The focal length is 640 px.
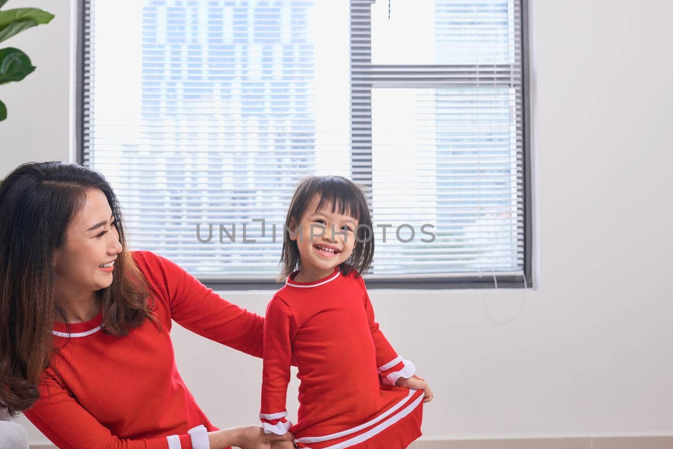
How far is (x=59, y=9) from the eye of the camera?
2529 mm

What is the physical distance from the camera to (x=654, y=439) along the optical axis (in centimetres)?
263

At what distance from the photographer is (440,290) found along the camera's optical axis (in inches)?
106

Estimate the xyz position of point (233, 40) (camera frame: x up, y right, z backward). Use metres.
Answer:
(0.78, -0.44, -2.70)

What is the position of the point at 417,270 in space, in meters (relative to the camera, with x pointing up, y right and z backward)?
(-0.20, 0.34, -2.74)

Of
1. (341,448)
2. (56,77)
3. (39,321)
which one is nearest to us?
(39,321)

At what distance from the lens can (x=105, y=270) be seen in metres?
1.10

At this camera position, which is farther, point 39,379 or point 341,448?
point 341,448

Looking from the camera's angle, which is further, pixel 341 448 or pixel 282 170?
pixel 282 170

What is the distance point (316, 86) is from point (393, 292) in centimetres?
92

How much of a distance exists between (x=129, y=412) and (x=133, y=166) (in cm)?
171

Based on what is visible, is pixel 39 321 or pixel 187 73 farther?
pixel 187 73

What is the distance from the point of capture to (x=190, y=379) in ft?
8.34

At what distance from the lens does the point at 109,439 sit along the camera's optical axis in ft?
3.54

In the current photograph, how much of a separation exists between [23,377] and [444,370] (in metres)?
1.88

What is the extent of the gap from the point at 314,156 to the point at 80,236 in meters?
1.70

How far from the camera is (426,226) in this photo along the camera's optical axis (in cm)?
274

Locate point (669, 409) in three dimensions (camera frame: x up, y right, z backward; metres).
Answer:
(-0.76, 1.37, -2.67)

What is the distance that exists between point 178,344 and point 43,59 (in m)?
1.26

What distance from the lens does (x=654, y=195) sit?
2692 mm

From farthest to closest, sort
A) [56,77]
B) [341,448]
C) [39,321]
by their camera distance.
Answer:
1. [56,77]
2. [341,448]
3. [39,321]

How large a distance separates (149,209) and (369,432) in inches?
66.1

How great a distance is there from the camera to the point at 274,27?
271 cm
